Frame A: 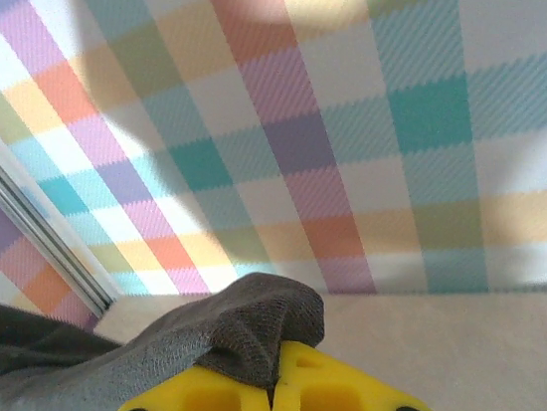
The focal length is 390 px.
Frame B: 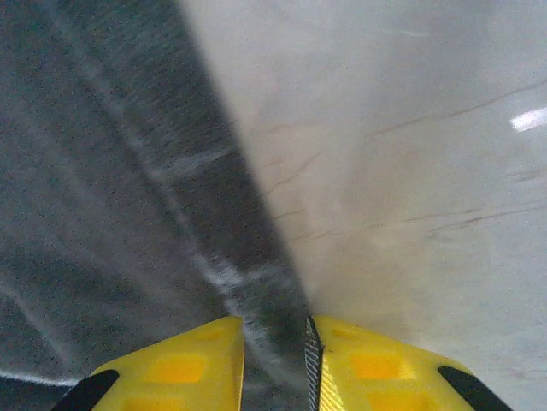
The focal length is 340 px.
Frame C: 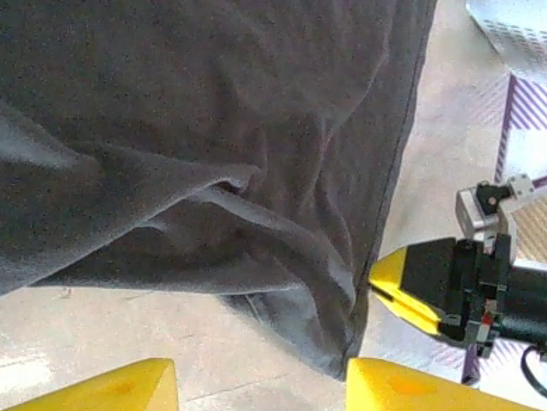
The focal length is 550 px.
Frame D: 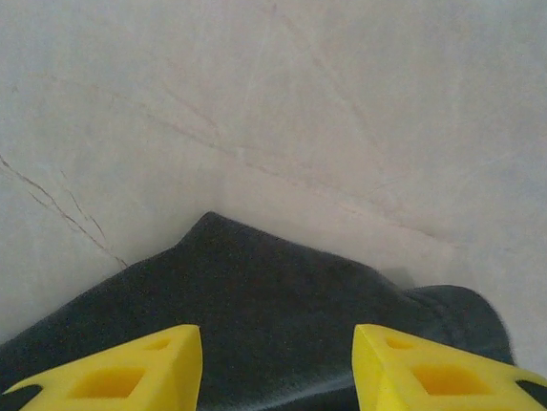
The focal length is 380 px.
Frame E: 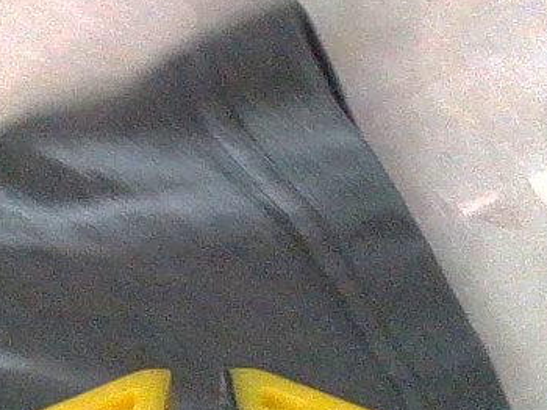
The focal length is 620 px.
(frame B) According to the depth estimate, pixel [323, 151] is 6.3 centimeters from the camera.
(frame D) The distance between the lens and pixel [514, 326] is 18.1 centimeters.
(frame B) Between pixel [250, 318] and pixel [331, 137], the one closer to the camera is pixel [331, 137].
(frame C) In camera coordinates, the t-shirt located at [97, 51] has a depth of 22.5 centimeters.
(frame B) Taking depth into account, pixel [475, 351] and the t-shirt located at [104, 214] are 10.3 centimeters apart.
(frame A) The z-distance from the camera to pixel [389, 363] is 56.3 centimeters.
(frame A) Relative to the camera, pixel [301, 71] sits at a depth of 50.2 centimeters.
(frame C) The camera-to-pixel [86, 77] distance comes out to 22.3 centimeters.
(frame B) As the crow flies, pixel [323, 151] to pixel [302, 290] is 4.0 centimeters.
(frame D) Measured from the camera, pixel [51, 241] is 13.4 centimeters away.
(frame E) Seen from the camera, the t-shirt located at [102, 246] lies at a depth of 14.5 centimeters.
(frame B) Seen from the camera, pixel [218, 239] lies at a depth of 8.5 centimeters.
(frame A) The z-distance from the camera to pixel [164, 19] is 50.8 centimeters.
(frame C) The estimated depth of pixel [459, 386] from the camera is 8.1 centimeters.
